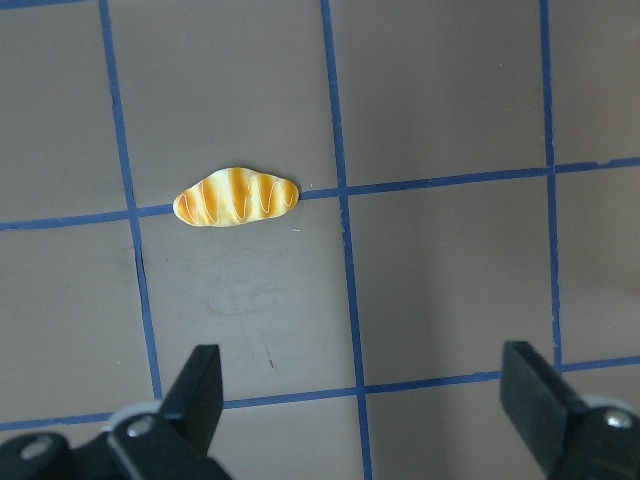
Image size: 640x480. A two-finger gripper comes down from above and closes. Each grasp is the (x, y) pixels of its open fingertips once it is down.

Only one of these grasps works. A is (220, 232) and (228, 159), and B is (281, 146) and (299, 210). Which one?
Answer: A

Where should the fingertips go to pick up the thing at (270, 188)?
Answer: [[229, 158], [245, 231]]

